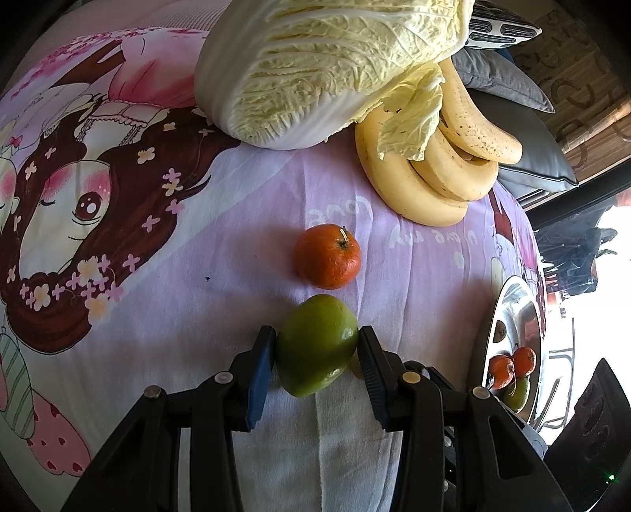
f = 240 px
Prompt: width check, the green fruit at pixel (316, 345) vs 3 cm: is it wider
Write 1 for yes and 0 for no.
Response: 1

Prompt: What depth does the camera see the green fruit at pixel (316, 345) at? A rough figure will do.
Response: Approximately 10 cm.

